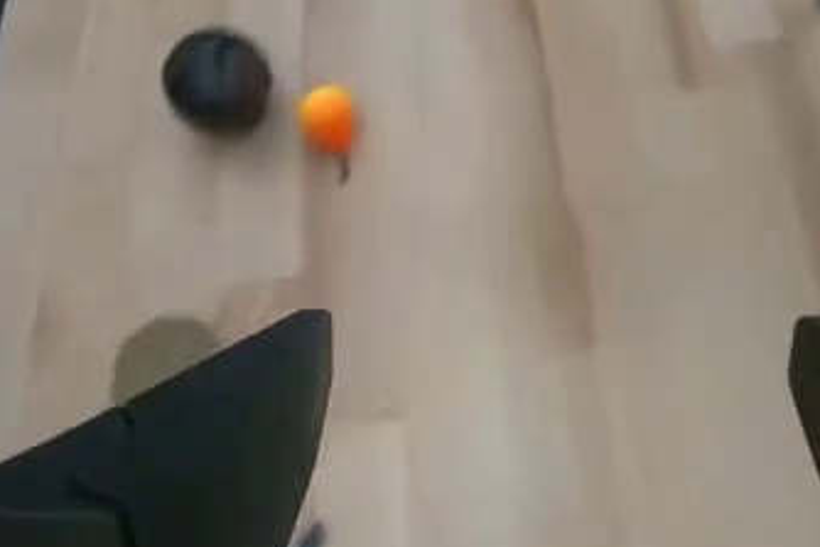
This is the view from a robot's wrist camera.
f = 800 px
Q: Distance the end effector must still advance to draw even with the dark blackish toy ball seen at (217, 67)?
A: The dark blackish toy ball seen at (217, 67): 12.3 inches.
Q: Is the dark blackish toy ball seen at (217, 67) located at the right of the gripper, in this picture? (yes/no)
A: no
